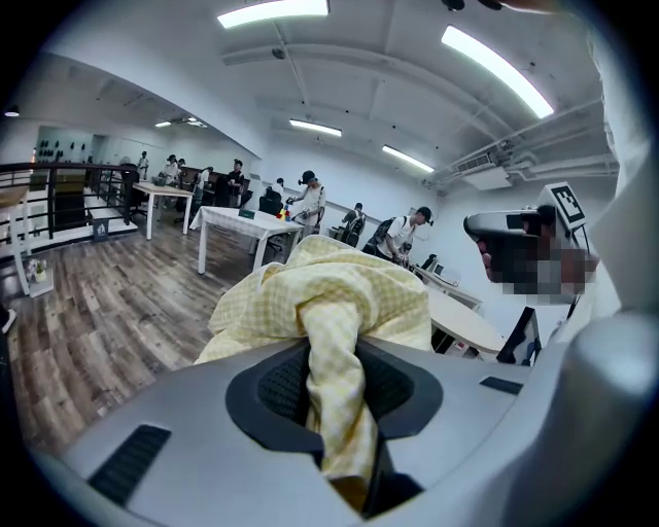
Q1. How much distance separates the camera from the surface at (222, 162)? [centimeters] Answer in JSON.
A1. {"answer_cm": 458.7}

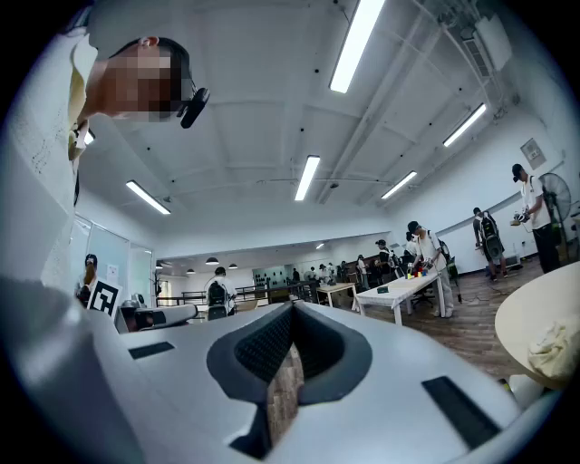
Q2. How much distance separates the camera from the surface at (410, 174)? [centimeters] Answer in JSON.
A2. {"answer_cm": 274.1}

